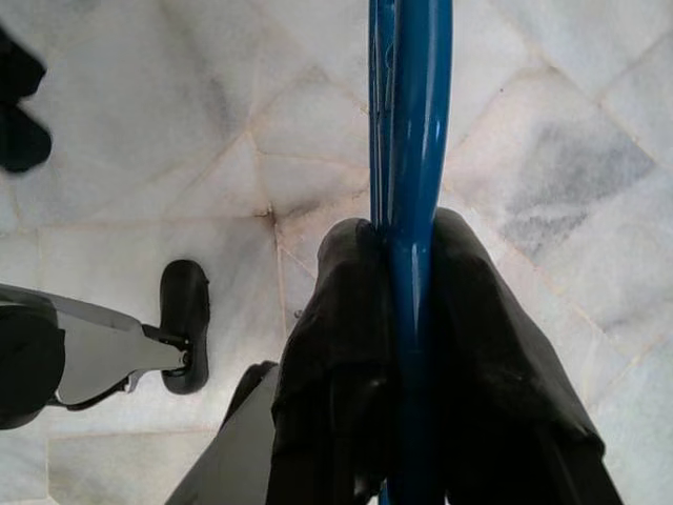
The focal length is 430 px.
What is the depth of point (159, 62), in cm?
63.8
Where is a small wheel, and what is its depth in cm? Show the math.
Pixel: (185, 304)
Edges: (185, 260), (185, 394)
Size in the image = 394 - 260 = 134 px
Physical size ≈ 18.8 cm
Distance from the camera = focal length × physical size / size in the image = 430 × 18.8 / 134 = 60.3 cm
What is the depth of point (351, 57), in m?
0.640
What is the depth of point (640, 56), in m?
0.658
